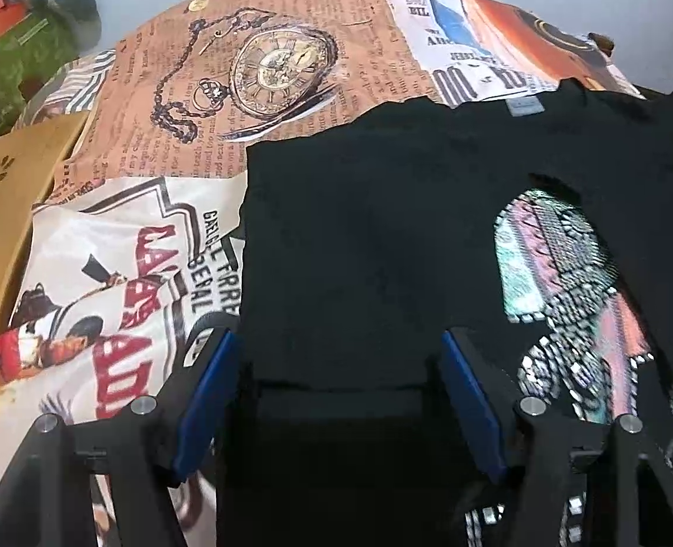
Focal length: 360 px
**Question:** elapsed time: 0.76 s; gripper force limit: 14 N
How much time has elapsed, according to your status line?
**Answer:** 0.76 s

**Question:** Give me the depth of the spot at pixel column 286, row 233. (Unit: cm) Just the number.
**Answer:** 19.7

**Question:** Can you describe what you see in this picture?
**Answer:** A black shirt with a colourful patterned design lies on a printed cloth or sheet showing a pocket watch and lettering, with my two dark gripper jaws in the foreground.

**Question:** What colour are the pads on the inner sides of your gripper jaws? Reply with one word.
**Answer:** Blue

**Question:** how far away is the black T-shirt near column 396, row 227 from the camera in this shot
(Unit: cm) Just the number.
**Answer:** 18.4

